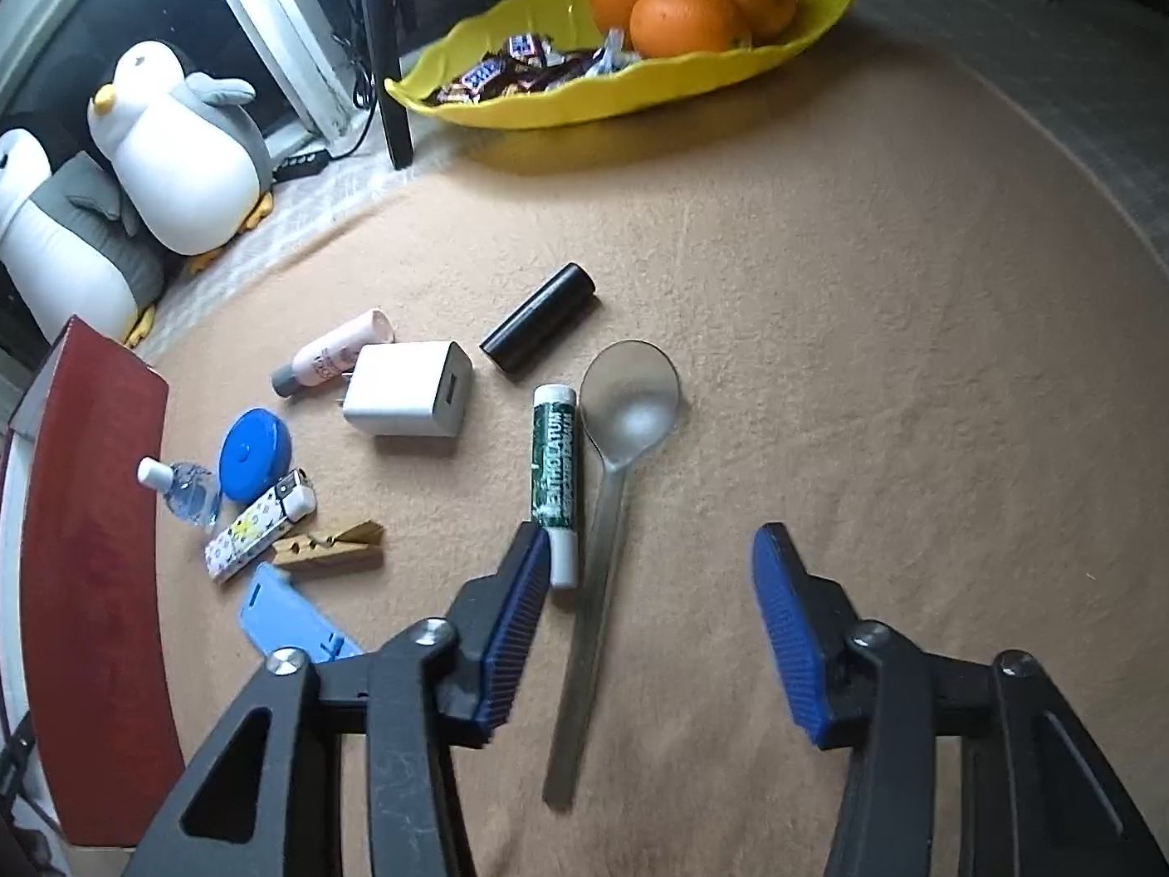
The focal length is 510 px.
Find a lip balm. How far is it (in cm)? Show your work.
Position in the image: (553, 400)
Edges: (552, 384), (555, 587)
Size in the image = √((555 − 552)² + (587 − 384)²) = 203 px
Physical size ≈ 7.0 cm
Distance = focal length × physical size / size in the image = 510 × 7.0 / 203 = 17.6 cm
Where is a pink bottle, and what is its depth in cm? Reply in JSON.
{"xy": [326, 355], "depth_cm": 20.3}
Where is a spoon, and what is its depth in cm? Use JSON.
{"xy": [631, 382], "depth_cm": 19.2}
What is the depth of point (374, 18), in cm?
21.9
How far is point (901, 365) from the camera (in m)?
0.18
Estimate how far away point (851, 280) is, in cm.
19.8
